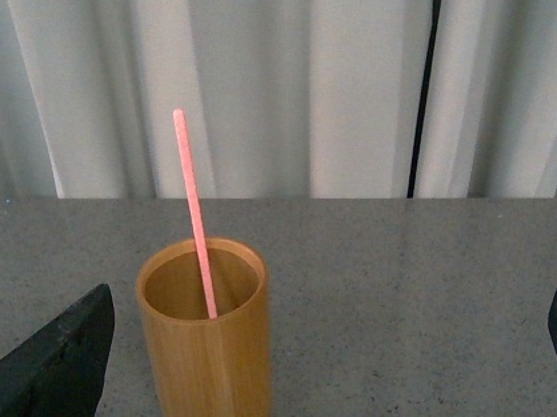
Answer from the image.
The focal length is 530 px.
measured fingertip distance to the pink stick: 10.4 in.
